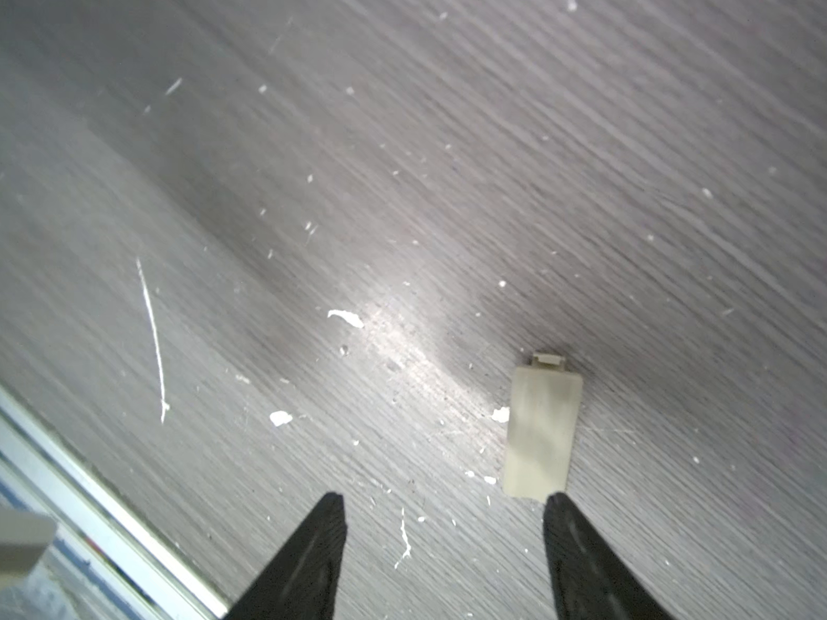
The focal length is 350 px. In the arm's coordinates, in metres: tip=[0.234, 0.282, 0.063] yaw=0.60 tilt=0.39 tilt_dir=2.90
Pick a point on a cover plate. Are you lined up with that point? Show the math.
Cover plate: at (540, 429)
Where the gripper would land: (475, 417)
Gap right in the image ≈ 0.026 m
Gap up in the image ≈ 0.002 m
Image right, in the arm's axes = (cos(yaw), sin(yaw)) = (cos(0.60), sin(0.60)) = (0.825, 0.565)
Image up, in the arm's axes = (-sin(yaw), cos(yaw)) = (-0.565, 0.825)
Move = gap right × image right + gap up × image up = 0.026 × (0.825, 0.565) + 0.002 × (-0.565, 0.825) = (0.020, 0.016) m
New position = tip + move = (0.234, 0.282) + (0.020, 0.016) = (0.254, 0.298) m
Length of the move = √(0.020² + 0.016²) = 0.026 m
Lined up (within 0.02 m)? 0.026 ≥ 0.02, so no
